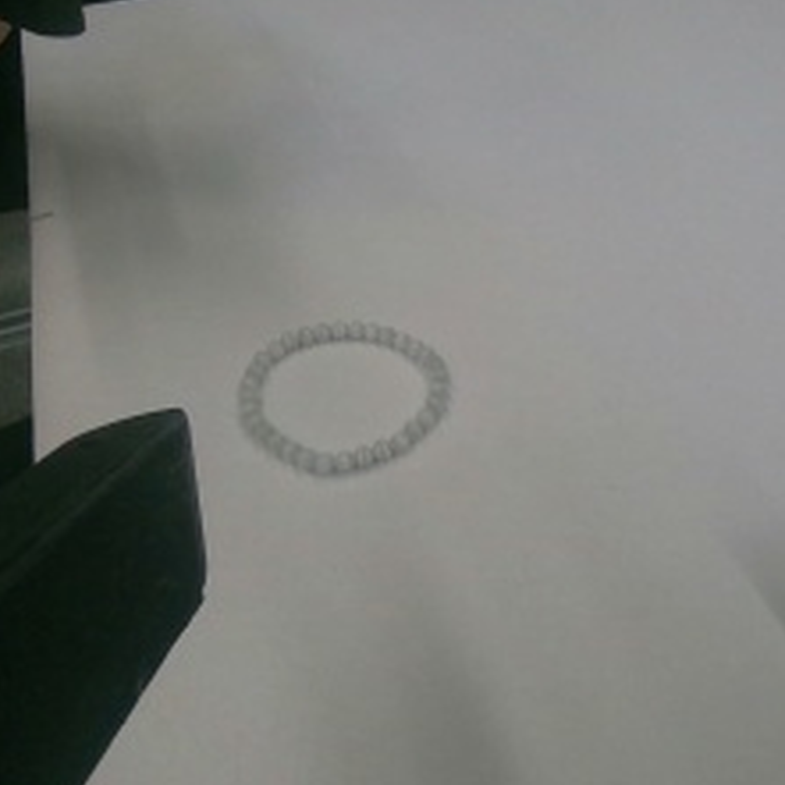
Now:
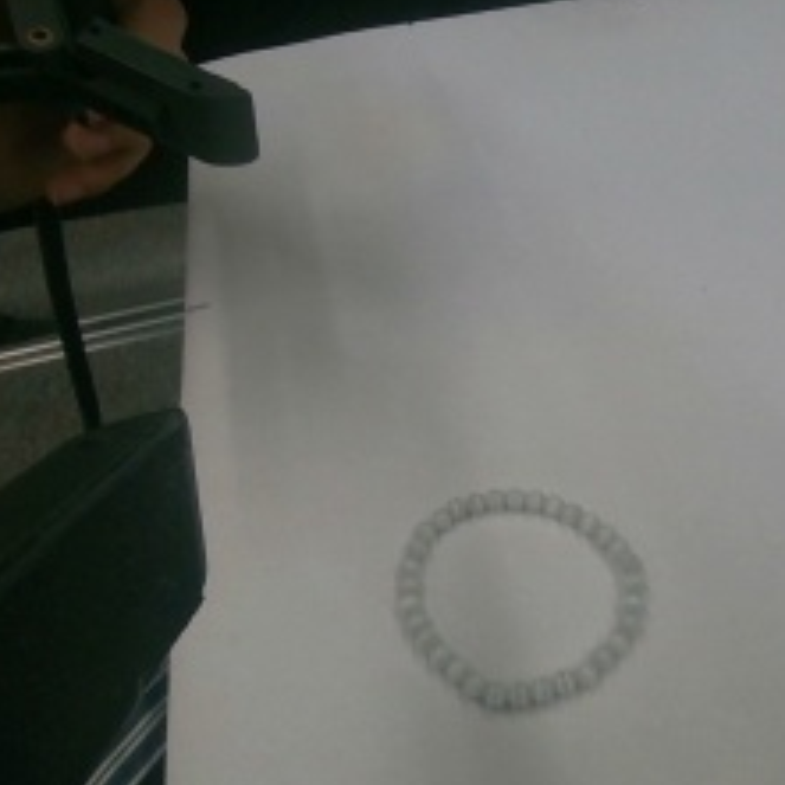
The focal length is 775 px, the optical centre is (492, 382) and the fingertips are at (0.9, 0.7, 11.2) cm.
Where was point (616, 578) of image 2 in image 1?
[425, 376]
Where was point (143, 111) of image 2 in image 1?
out of view
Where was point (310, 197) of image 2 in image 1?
[148, 121]
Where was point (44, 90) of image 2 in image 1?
out of view
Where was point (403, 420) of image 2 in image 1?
[240, 284]
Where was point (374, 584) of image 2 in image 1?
[217, 399]
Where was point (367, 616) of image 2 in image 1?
[212, 422]
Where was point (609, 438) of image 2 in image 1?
[419, 283]
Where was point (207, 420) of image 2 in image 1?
[59, 300]
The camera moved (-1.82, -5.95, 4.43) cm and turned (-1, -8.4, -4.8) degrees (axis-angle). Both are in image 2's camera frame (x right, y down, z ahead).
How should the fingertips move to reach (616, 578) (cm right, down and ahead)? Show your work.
Match in image 1: (425, 376)
Lens distortion: small
Without the rotation = (425, 376) rotated by (1, 8.4, 4.8) degrees = (540, 362)
Parallax in y = 362 - 578 = -216 px
Pixels from centre = 362 - 382 = -20 px
Depth = (focal length · move down - pixels from centre · move ahead) / parallax = (775 · (-5.95) - (-20) · 4.43) / (-216) = (-4611.25 - (-88.6)) / (-216) = -4522.65 / (-216) = 20.9 cm
Right of the camera = (x - centre x) · depth / focal length = (616 - 492) · 20.9 / 775 = 3.3 cm
Down from the camera = (y - centre y) · depth / focal length = (578 - 382) · 20.9 / 775 = 5.3 cm
Offset = (right, down, depth) - fingertips = (3.3, 5.3, 20.9) - (0.9, 0.7, 11.2) = (2.4, 4.6, 9.7) cm
Between the fingers? no
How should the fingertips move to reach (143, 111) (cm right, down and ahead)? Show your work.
Match in image 1: out of view, so can't triangulate
Estimated depth ≈ 18.3 cm
Right of the camera = (x - centre x) · depth / focal length = (143 - 492) · 18.3 / 775 = -8.2 cm
Down from the camera = (y - centre y) · depth / focal length = (111 - 382) · 18.3 / 775 = -6.4 cm
Offset = (right, down, depth) - fingertips = (-8.2, -6.4, 18.3) - (0.9, 0.7, 11.2) = (-9.1, -7.1, 7.1) cm
Between the fingers? no
